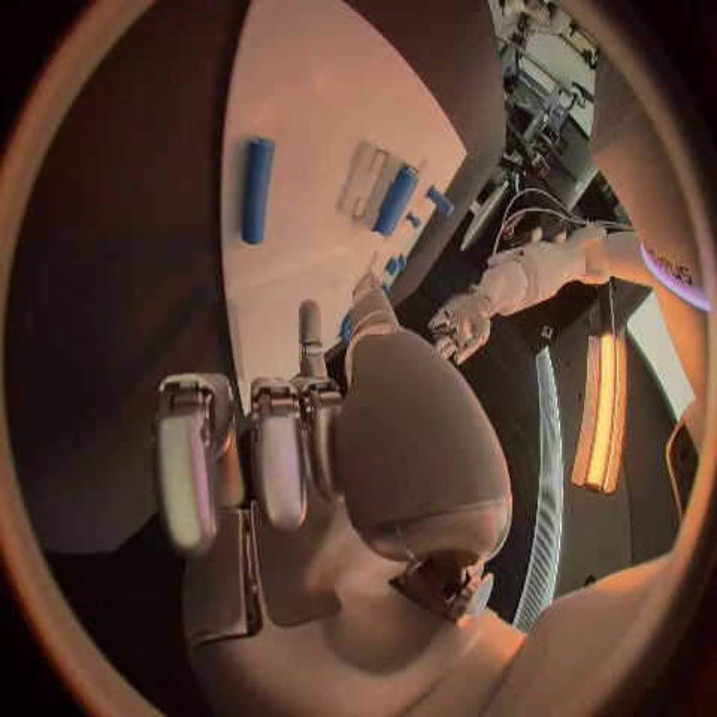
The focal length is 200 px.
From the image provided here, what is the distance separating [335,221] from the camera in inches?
6.84

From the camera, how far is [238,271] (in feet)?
0.426

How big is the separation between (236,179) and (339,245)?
133 millimetres

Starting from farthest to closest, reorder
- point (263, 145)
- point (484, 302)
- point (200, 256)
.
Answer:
point (484, 302) > point (200, 256) > point (263, 145)

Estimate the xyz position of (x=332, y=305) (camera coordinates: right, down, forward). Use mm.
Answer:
(-31, -64, 295)

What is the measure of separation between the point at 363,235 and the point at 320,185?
10.3 cm

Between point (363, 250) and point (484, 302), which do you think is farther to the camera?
point (484, 302)

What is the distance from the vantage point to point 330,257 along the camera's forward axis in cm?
20.9

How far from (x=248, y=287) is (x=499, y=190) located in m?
1.844

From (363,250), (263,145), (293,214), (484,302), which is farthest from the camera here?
(484,302)

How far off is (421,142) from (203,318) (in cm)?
26.1

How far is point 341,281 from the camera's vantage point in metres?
0.266

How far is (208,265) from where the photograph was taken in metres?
0.109

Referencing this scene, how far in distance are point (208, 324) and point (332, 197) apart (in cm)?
13.5

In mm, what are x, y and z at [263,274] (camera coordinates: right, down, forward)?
(-74, -56, 151)

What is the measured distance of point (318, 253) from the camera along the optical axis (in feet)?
0.618

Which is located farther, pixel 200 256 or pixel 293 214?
pixel 293 214

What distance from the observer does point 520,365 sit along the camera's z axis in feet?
6.574

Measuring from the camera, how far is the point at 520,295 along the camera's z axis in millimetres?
338

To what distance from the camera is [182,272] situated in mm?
96

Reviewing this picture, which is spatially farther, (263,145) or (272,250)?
(272,250)

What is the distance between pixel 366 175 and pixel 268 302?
0.420 feet

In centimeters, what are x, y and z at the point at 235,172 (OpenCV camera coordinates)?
(-6.5, -8.3, 8.1)
